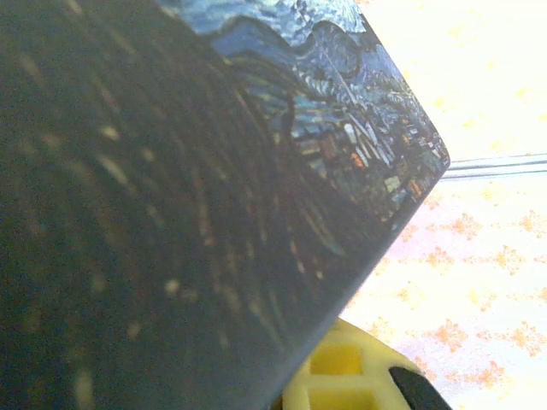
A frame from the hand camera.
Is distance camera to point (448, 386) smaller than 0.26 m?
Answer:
no
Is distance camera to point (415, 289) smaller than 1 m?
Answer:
yes
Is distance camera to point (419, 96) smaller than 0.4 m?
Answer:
no
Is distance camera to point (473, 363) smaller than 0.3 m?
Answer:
no
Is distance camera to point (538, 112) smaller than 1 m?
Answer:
yes
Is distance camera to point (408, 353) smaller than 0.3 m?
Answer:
no
